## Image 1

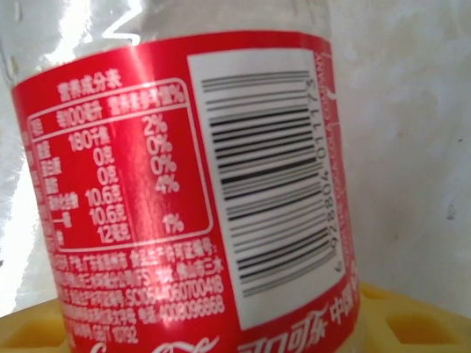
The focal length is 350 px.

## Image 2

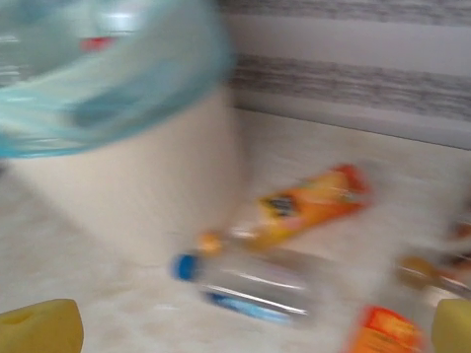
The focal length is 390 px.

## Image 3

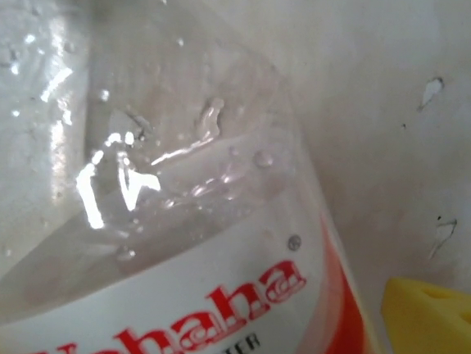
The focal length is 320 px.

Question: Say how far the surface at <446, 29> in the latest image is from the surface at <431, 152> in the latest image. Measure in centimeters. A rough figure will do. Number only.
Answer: 4

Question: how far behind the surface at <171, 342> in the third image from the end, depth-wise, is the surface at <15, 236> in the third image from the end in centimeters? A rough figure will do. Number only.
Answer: 6

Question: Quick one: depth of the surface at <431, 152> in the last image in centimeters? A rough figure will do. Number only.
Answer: 11

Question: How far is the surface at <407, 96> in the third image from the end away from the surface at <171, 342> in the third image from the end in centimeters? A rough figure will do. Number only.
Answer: 11

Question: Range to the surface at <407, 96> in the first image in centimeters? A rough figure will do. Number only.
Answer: 12

